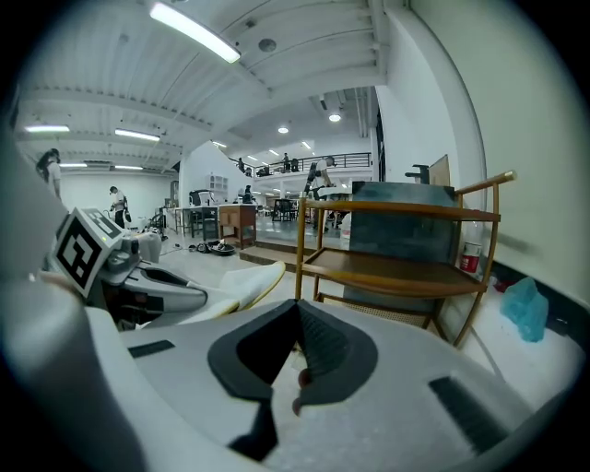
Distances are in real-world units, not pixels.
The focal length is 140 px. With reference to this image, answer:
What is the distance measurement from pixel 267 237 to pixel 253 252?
588 mm

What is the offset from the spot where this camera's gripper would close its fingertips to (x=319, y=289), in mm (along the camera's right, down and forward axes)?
(209, 464, 1040)

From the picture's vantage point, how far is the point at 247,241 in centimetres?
237.3

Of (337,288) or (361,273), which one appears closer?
(361,273)

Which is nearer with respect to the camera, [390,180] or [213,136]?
[390,180]

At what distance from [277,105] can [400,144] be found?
2183 mm

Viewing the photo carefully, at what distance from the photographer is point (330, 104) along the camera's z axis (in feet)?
14.820

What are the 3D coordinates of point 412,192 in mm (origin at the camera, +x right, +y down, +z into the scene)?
(535, -174, 516)

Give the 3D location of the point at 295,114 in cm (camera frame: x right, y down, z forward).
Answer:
(-4.1, -524.5, 523.3)

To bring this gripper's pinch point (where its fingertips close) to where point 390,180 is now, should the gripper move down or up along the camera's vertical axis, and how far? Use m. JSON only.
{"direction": "up", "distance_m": 0.939}

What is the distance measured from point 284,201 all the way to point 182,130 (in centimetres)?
384.3

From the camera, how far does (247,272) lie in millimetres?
238

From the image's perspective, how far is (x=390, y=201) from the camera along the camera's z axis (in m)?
0.570

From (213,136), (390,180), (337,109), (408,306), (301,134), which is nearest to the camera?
(408,306)

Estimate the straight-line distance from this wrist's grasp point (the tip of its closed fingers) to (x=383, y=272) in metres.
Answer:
0.486

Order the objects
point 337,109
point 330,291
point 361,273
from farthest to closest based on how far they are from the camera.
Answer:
point 337,109, point 330,291, point 361,273

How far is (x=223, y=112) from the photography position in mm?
2347

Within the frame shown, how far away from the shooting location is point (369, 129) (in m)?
5.330

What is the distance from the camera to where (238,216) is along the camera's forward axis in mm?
2181

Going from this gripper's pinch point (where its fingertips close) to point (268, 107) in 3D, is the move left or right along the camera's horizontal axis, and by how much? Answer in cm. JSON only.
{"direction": "left", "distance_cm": 52.1}

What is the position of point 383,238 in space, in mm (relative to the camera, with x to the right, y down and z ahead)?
(413, 40, 596)

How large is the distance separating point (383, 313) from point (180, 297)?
84.3cm

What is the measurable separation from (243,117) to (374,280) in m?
3.552

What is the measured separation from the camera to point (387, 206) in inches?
13.26

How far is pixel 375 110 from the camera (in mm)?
3902

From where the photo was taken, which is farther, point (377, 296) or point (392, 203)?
point (377, 296)

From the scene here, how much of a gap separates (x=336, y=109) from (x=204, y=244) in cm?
695.6
